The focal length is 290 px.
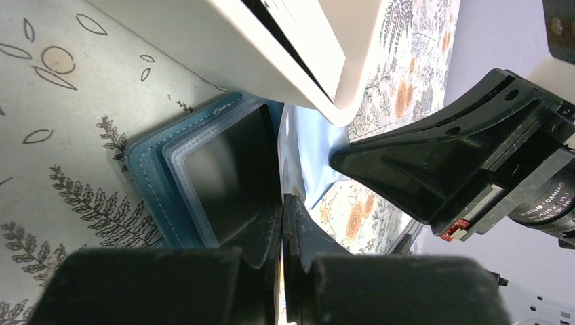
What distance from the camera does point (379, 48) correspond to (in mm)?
276

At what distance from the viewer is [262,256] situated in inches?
2.81

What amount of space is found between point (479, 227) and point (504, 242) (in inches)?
24.76

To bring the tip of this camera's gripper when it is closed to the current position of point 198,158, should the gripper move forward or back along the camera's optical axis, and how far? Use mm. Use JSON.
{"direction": "back", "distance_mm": 39}

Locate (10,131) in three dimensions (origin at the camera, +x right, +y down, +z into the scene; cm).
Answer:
(-7.1, -0.9, 7.4)

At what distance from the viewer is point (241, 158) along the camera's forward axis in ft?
0.438

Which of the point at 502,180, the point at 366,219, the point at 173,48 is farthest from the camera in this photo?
the point at 366,219

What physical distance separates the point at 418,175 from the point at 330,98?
0.415 ft

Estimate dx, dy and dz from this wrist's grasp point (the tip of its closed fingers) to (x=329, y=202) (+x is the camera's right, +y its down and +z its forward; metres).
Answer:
(0.037, 0.013, 0.097)

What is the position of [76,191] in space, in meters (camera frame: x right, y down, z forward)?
(-0.065, 0.008, 0.089)

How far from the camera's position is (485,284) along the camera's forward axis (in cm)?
3.1

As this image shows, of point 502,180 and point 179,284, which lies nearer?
point 179,284

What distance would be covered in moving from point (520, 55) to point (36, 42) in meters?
0.770

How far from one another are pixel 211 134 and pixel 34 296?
7.4cm

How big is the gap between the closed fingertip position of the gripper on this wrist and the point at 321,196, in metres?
0.083

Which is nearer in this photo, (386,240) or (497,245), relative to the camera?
(386,240)

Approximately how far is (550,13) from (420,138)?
91 millimetres

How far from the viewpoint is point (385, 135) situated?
0.665 feet

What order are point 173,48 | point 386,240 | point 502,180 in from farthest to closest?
point 386,240 > point 502,180 > point 173,48

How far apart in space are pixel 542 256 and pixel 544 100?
0.676 metres

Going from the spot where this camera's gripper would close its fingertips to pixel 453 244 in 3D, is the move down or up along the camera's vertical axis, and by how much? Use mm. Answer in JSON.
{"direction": "down", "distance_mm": 181}

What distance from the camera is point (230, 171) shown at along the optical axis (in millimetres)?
128

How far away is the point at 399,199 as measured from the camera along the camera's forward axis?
20.5cm

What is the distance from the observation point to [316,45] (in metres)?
0.083

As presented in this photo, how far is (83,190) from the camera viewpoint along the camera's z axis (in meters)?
0.090

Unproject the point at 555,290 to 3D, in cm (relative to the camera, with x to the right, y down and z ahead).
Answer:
(57.2, 26.7, 62.0)

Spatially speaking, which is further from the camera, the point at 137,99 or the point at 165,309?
the point at 137,99
